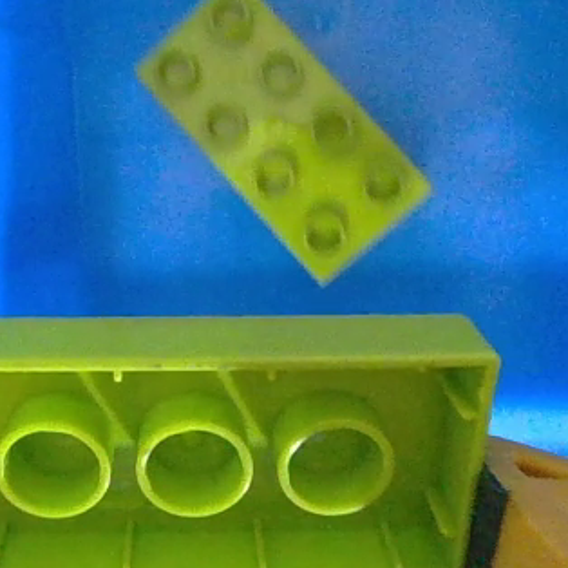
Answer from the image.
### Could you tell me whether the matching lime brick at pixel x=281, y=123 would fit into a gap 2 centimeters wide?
no

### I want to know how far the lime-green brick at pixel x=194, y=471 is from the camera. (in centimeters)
around 8.4 centimeters

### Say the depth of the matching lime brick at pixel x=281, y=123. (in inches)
around 6.1 inches

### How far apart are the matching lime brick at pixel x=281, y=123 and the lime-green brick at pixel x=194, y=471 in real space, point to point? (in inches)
around 3.5 inches

